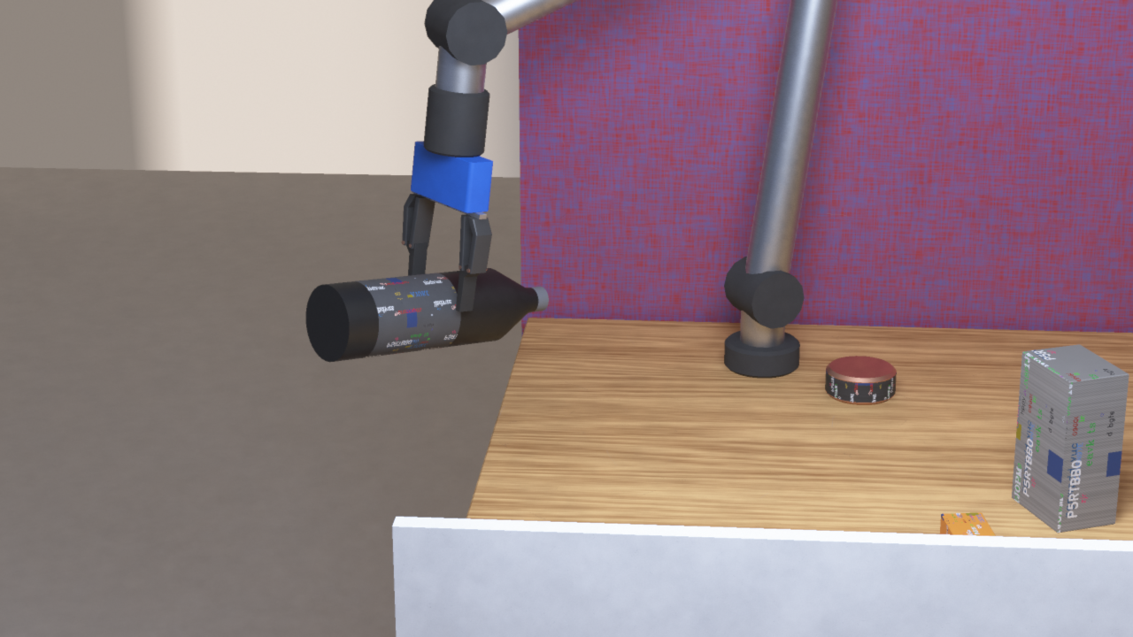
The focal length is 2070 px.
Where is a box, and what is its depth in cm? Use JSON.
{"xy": [1069, 437], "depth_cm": 211.8}
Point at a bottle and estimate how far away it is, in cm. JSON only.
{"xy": [413, 314], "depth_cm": 235.1}
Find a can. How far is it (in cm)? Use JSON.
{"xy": [860, 380], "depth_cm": 247.9}
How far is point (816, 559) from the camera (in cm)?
175.6
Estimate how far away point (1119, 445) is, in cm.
214.1
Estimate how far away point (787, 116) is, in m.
2.50
